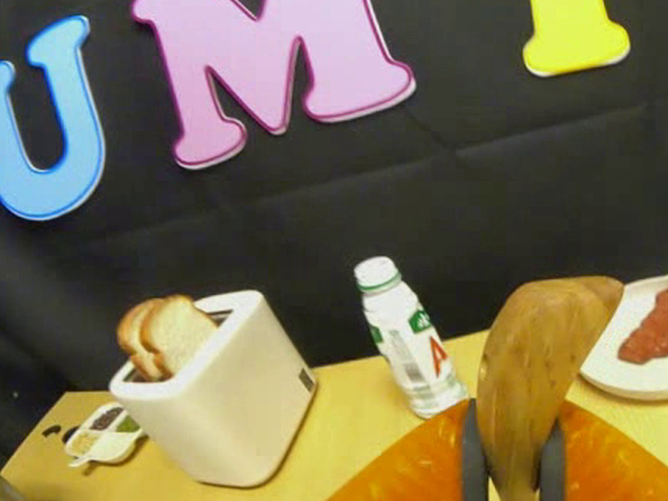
* **closer to viewer the surface at [547, 44] vs the surface at [428, 469]:** The surface at [428, 469]
* **farther from camera (the surface at [100, 141] vs the surface at [376, 397]):** The surface at [100, 141]
* **depth of the surface at [302, 317]:** 30.8 in
* **range to the surface at [102, 341]:** 33.5 in
* **viewer distance to the surface at [554, 253]:** 27.4 in
